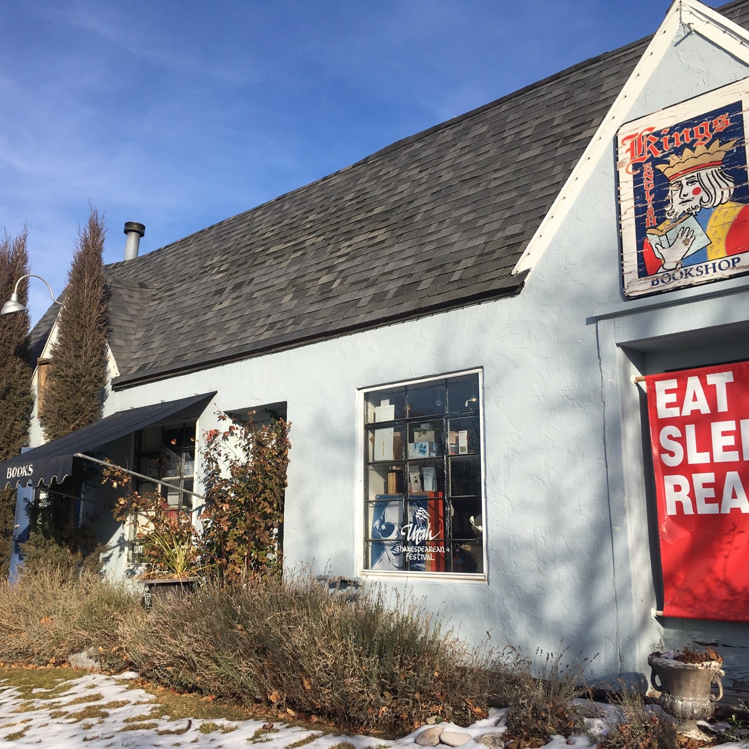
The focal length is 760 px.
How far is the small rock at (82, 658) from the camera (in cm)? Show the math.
Edges: (68, 660), (99, 660)
Actual span ≈ 35.2 cm
Span in pixels = 99 - 68 = 31 px
Depth = focal length × actual span / span in pixels = 760 × 35.2 / 31 = 863.0 cm
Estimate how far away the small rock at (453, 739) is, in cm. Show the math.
Edges: (440, 734), (470, 738)
Actual span ≈ 20.8 cm
Span in pixels = √((470 - 440)² + (738 - 734)²) = 30 px
Depth = focal length × actual span / span in pixels = 760 × 20.8 / 30 = 526.9 cm
